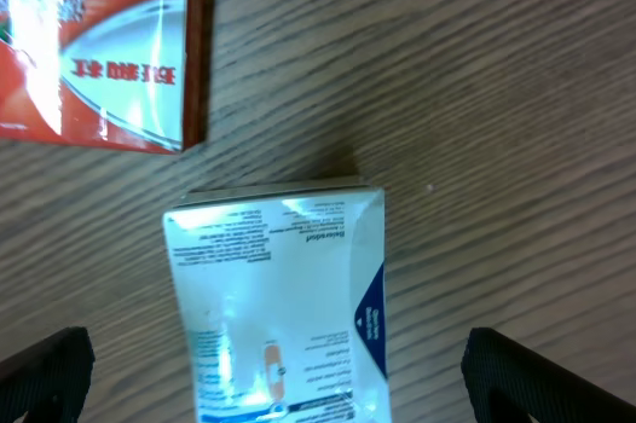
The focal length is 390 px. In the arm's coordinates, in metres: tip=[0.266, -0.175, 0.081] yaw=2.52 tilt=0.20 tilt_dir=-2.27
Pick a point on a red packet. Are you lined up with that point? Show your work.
Red packet: at (94, 51)
Spot straight below the gripper: (270, 272)
Error right in the picture ≈ -0.061 m
Error up in the picture ≈ 0.078 m
Picture right, in the arm's axes = (cos(yaw), sin(yaw)) = (cos(2.52), sin(2.52)) = (-0.813, 0.582)
Picture up, in the arm's axes = (-sin(yaw), cos(yaw)) = (-0.582, -0.813)
Move = error right × picture right + error up × picture up = -0.061 × (-0.813, 0.582) + 0.078 × (-0.582, -0.813) = (0.004, -0.099) m
New position = tip + move = (0.266, -0.175) + (0.004, -0.099) = (0.270, -0.274) m
Length of the move = √(0.004² + (-0.099)²) = 0.099 m
Lined up (within 0.02 m)? 0.099 ≥ 0.02, so no
